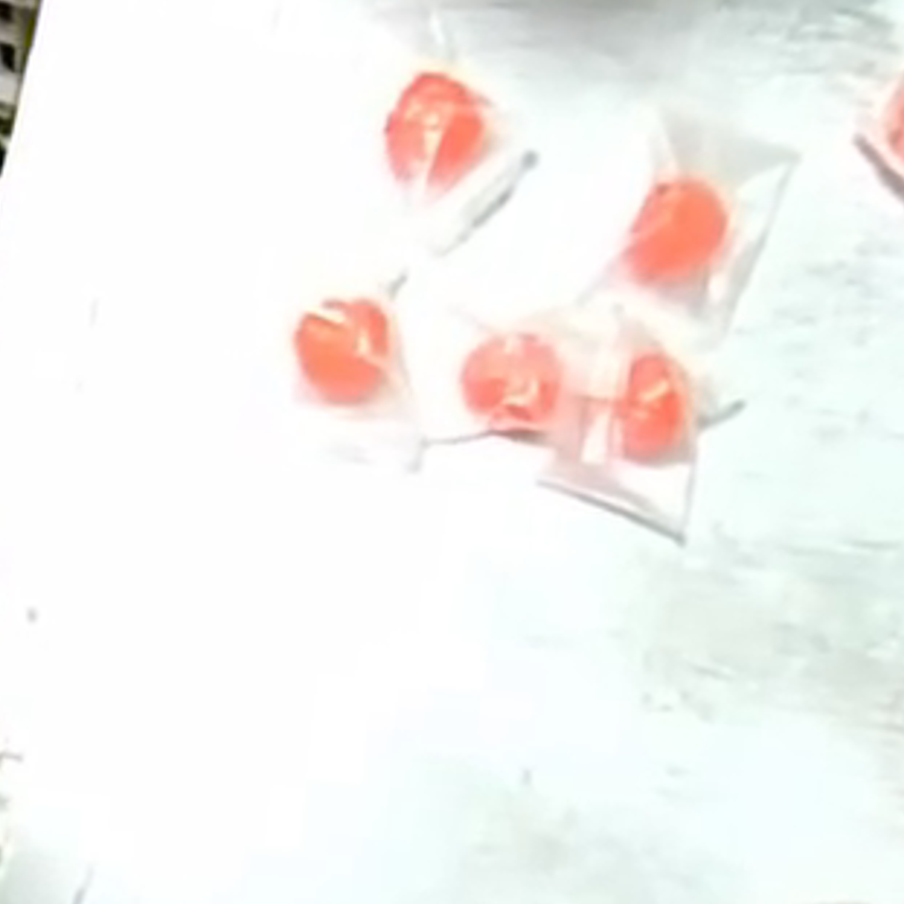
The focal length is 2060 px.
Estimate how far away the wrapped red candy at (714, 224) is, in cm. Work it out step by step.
Edge pixels: (733, 130), (663, 311)
Actual size ≈ 4.2 cm
Size in pixels = √((733 - 663)² + (311 - 130)²) = 194 px
Distance = focal length × actual size / size in pixels = 2060 × 4.2 / 194 = 44.6 cm
